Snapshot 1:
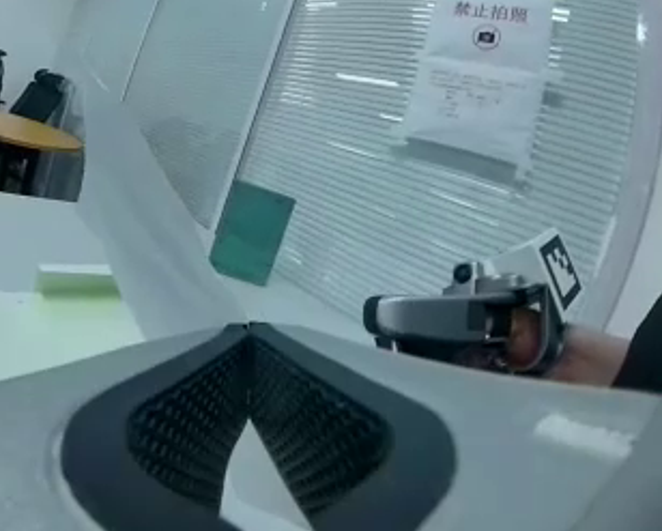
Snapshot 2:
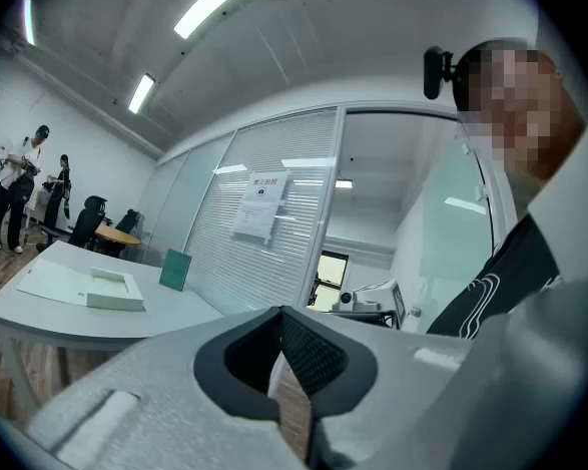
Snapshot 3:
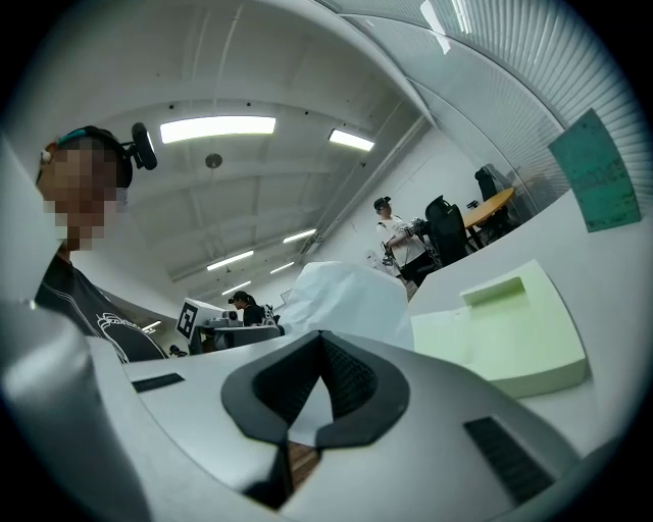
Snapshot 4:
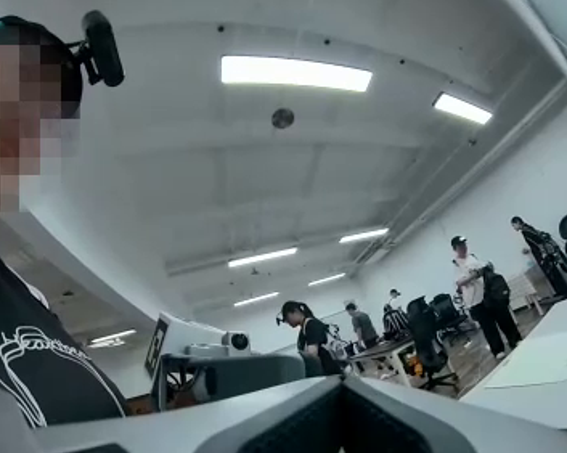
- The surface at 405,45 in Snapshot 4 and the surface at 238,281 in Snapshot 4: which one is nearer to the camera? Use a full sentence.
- For the surface at 405,45 in Snapshot 4 versus the surface at 238,281 in Snapshot 4, closer to the camera is the surface at 405,45 in Snapshot 4.
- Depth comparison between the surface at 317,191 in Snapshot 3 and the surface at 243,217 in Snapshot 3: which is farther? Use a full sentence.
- Comparing the surface at 317,191 in Snapshot 3 with the surface at 243,217 in Snapshot 3, the object at greater depth is the surface at 317,191 in Snapshot 3.
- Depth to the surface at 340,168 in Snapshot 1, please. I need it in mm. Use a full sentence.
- From the lens, the surface at 340,168 in Snapshot 1 is about 929 millimeters away.
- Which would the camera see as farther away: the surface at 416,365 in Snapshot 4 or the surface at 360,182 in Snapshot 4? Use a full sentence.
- Between the surface at 416,365 in Snapshot 4 and the surface at 360,182 in Snapshot 4, the more distant from the lens is the surface at 360,182 in Snapshot 4.
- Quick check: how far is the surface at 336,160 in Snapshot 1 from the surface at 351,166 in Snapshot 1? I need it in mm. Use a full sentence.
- The surface at 351,166 in Snapshot 1 lies at a distance from the surface at 336,160 in Snapshot 1 of about 52 millimeters.
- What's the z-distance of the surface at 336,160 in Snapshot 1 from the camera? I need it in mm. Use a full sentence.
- The distance between the lens and the surface at 336,160 in Snapshot 1 is 931 millimeters.
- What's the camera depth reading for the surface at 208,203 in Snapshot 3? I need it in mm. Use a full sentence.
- Seen from the camera, the surface at 208,203 in Snapshot 3 lies at a depth of 2840 millimeters.
